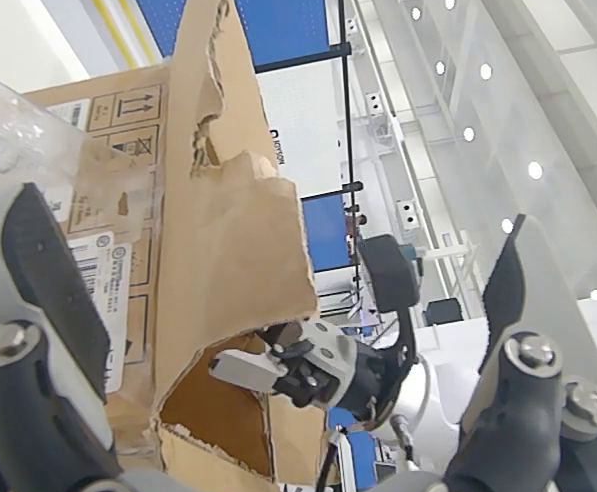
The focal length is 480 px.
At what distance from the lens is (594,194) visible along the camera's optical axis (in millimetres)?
5653

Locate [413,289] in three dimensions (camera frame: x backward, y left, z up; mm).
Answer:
(-336, -79, -29)

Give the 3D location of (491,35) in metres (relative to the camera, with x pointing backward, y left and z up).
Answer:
(-6.516, -2.723, 2.963)

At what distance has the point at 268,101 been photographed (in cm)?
296.5

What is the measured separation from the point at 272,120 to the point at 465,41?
16.947 ft

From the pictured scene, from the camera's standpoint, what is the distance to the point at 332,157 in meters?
3.587

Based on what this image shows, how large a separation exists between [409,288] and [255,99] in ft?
0.905

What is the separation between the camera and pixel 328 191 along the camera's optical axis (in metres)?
3.968

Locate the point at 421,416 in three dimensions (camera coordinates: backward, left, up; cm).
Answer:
(-38.8, -9.6, -13.2)

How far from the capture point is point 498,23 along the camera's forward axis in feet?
21.427

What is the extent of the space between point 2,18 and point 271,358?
0.374m

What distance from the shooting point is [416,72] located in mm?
7861

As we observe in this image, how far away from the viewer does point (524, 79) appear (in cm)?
610.8

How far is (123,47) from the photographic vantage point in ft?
7.675

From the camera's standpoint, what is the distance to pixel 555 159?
5910 millimetres
